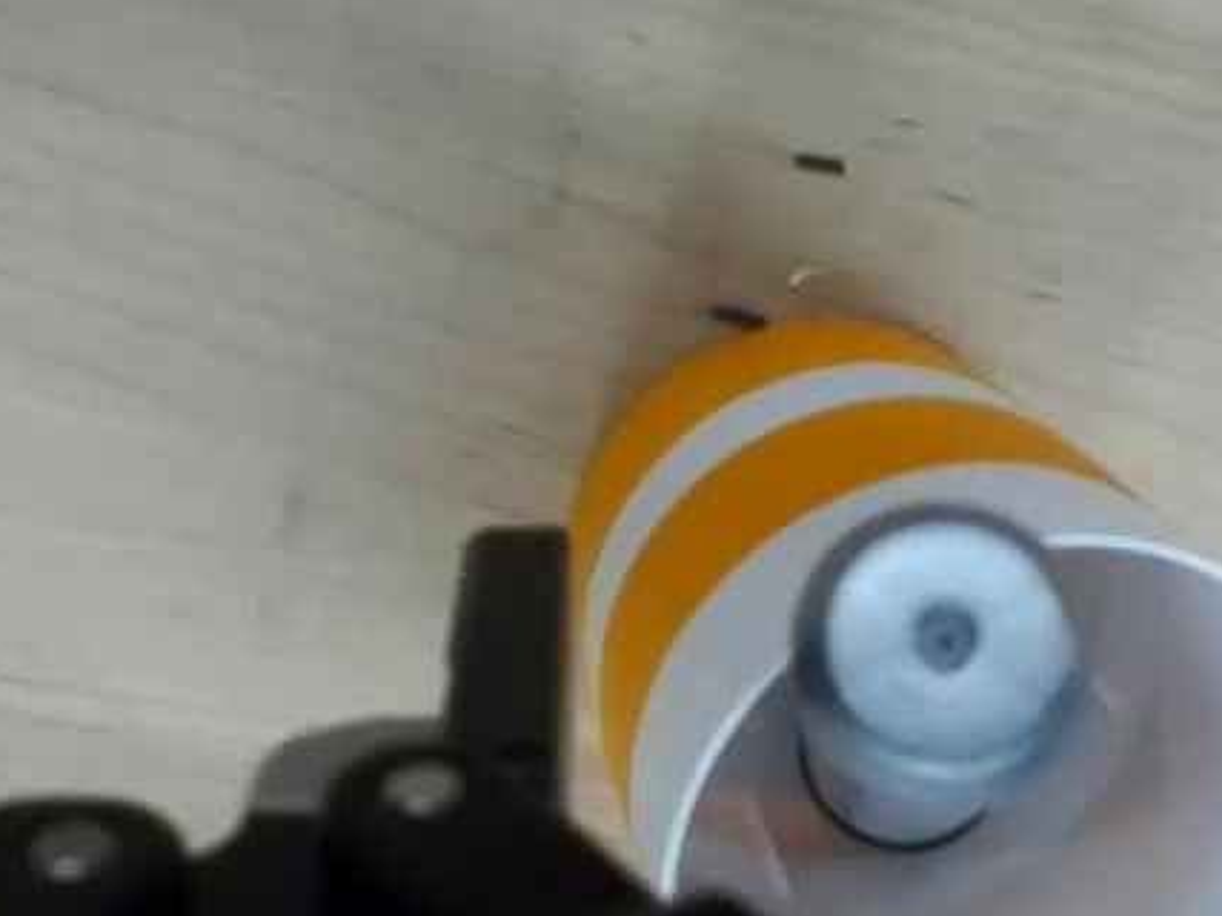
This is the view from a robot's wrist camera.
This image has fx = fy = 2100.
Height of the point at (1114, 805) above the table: 45 mm
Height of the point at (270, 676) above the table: 0 mm
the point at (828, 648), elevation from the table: 125 mm
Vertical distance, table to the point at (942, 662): 128 mm
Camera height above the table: 250 mm
